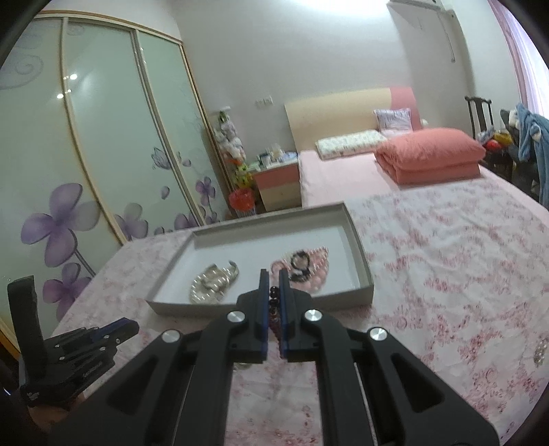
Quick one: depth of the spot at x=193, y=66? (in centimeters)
180.3 cm
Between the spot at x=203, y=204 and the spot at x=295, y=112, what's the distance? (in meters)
1.314 m
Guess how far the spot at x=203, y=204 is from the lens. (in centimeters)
187.8 cm
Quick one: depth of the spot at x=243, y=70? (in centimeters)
182.3 cm
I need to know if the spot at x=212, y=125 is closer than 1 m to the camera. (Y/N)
N
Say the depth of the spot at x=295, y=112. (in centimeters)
196.1 cm
